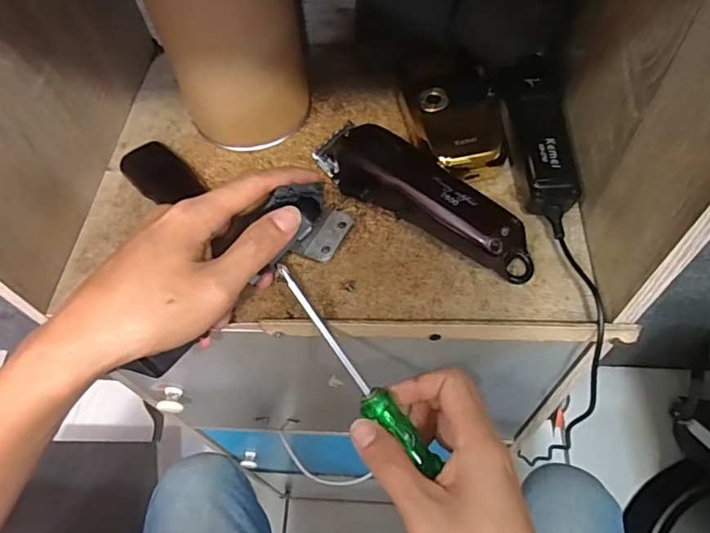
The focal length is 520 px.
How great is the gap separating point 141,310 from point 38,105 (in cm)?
18.8

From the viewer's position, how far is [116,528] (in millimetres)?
975

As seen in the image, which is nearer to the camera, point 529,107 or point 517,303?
point 517,303

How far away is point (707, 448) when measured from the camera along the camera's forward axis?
984 millimetres

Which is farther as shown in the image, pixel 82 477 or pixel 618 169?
pixel 82 477

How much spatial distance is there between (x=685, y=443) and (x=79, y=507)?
1192 millimetres

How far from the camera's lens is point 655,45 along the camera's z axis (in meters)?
0.268

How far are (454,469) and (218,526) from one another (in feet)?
1.418

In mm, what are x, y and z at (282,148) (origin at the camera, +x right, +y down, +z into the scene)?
(-61, -99, 434)

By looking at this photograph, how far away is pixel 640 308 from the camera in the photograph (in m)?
0.295

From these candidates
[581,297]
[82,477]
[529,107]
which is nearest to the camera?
[581,297]

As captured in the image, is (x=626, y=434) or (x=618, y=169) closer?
(x=618, y=169)

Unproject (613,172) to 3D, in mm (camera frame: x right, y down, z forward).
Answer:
(159, -58, 317)

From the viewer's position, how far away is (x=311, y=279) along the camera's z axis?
0.366 meters

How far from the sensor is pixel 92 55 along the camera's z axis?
0.407m

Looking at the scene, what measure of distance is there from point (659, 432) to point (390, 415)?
103.7 centimetres

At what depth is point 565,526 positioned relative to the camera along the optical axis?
0.587 m

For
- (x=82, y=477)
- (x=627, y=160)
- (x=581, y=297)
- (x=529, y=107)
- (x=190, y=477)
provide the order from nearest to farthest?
(x=627, y=160), (x=581, y=297), (x=529, y=107), (x=190, y=477), (x=82, y=477)

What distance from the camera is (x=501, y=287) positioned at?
349mm

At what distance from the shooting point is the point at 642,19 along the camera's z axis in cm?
28.4

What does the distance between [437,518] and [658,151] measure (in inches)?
8.81

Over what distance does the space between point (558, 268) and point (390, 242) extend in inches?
4.59

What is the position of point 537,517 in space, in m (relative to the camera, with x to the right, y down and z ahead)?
(0.215, 0.296, 0.610)
